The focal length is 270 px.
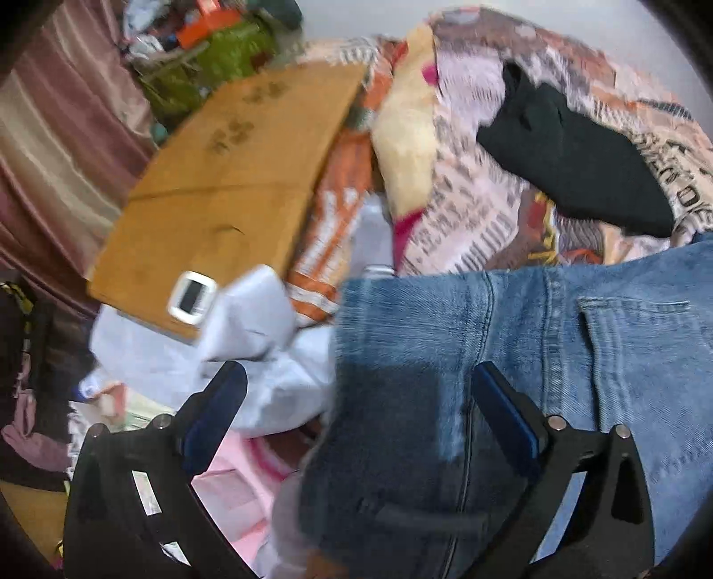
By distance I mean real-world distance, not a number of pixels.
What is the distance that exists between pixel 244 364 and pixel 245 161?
232mm

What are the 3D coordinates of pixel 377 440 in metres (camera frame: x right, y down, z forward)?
(0.009, 0.064, 0.102)

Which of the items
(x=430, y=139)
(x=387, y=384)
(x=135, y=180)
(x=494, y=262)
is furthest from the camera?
(x=135, y=180)

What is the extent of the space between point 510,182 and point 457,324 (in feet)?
0.49

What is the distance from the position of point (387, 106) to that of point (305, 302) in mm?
276

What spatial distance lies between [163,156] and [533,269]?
51.3 cm

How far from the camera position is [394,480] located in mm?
94

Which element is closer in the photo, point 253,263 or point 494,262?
point 494,262

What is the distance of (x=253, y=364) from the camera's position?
0.625 ft

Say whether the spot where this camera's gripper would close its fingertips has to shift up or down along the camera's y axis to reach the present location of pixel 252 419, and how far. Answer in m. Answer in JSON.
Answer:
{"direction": "down", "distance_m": 0.062}

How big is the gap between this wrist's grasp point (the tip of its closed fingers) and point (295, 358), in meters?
0.10

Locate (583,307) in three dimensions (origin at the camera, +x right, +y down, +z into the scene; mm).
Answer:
(123, 11, 110)

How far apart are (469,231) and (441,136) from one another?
0.10m

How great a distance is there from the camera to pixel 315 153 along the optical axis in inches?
10.54

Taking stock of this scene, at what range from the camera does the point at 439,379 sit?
11.1 cm

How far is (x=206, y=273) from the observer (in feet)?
0.73

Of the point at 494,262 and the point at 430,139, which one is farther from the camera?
the point at 430,139

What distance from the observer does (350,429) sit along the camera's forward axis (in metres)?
0.10

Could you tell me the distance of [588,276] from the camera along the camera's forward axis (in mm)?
122

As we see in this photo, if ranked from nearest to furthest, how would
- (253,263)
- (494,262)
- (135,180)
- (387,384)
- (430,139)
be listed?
(387,384)
(494,262)
(430,139)
(253,263)
(135,180)

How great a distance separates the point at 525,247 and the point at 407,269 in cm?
8.1

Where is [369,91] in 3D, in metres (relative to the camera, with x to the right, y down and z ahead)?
(0.026, -0.398, 0.450)

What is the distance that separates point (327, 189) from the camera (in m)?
0.29

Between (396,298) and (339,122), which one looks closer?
(396,298)

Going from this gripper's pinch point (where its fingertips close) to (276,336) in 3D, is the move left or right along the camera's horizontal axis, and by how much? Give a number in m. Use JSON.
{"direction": "left", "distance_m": 0.061}

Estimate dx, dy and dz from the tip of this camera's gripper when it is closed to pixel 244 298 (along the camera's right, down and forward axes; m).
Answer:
(-0.077, -0.027, 0.048)

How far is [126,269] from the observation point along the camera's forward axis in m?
0.24
